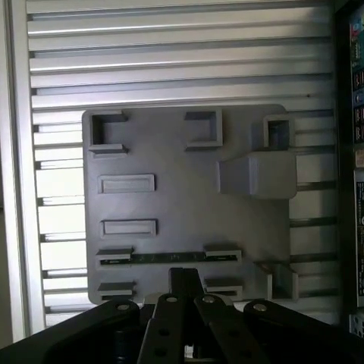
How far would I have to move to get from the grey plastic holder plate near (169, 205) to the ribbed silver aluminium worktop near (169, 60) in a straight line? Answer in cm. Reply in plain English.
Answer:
About 15.7 cm.
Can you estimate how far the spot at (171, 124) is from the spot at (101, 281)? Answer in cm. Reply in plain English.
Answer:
Estimated: 18.2 cm.
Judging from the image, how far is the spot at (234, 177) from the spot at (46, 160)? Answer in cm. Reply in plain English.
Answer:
20.5 cm
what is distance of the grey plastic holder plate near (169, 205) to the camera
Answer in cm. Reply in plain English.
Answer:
Depth: 31.3 cm.
